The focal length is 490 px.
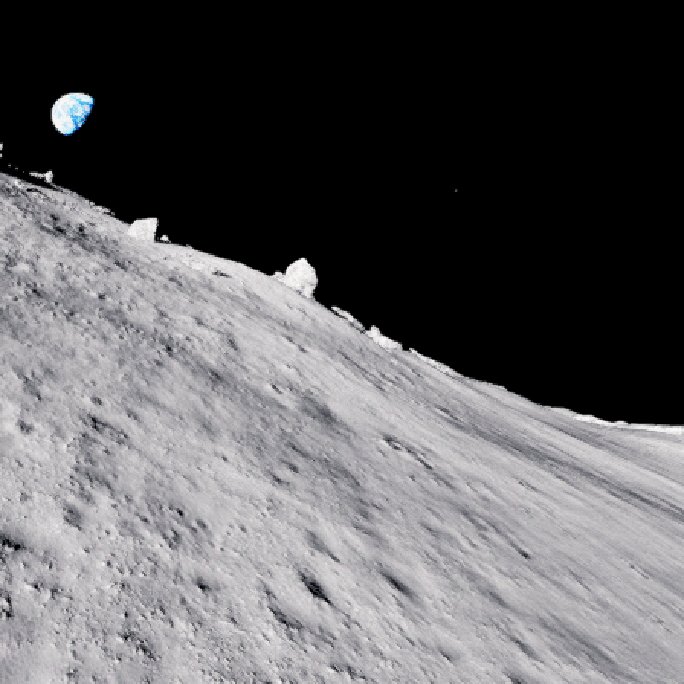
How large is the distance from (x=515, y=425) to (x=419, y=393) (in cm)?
928

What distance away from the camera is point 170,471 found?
387 inches

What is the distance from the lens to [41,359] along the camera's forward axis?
39.0 feet

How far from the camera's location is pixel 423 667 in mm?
7888

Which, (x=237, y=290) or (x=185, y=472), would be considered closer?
(x=185, y=472)

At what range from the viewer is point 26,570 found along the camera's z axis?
6.09 metres

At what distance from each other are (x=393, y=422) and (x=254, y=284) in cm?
2197

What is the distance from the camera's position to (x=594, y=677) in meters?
9.71

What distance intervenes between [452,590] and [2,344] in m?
11.9

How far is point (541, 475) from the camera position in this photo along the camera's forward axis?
74.4 feet

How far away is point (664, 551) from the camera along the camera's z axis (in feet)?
63.1

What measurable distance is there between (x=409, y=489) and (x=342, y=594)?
606cm

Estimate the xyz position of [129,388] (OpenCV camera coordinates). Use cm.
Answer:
(-570, 124, 1259)

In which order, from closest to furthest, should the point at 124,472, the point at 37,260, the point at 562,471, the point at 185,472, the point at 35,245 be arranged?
the point at 124,472
the point at 185,472
the point at 37,260
the point at 35,245
the point at 562,471

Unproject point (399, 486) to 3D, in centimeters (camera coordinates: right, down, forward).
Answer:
(154, 403, 1428)

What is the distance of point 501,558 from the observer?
1275 centimetres

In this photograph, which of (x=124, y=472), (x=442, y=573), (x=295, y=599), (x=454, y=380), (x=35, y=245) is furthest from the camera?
(x=454, y=380)

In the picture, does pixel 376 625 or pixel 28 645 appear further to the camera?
pixel 376 625

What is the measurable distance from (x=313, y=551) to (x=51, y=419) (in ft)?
19.4

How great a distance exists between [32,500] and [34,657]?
2.77 meters

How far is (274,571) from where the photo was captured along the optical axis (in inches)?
330

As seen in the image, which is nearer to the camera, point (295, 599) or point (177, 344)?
point (295, 599)

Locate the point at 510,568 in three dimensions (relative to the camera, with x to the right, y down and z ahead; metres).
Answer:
(3.92, 5.34, 12.42)
